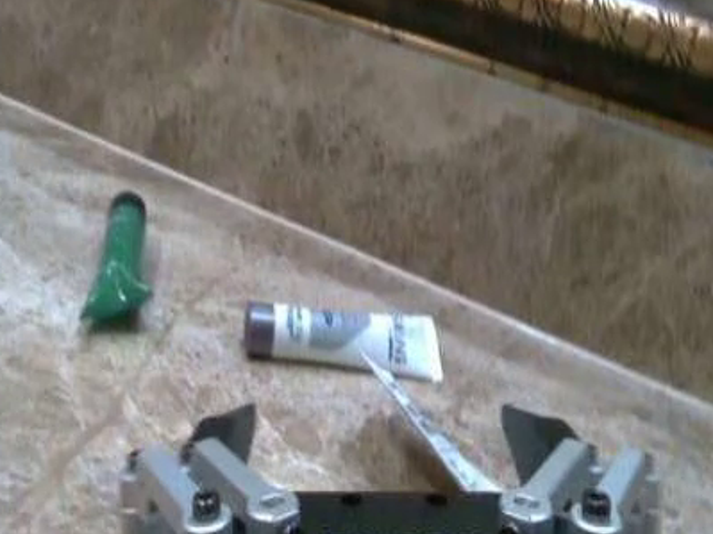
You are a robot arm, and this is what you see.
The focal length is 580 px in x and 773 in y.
length (the white mini tube at (342, 336)):
11.6 centimeters
depth of the green tube at (117, 261):
31.8 centimeters
the thin pale strip at (433, 438) to the green tube at (117, 261) straight line:
18.3 centimeters
the thin pale strip at (433, 438) depth value:
28.1 centimeters
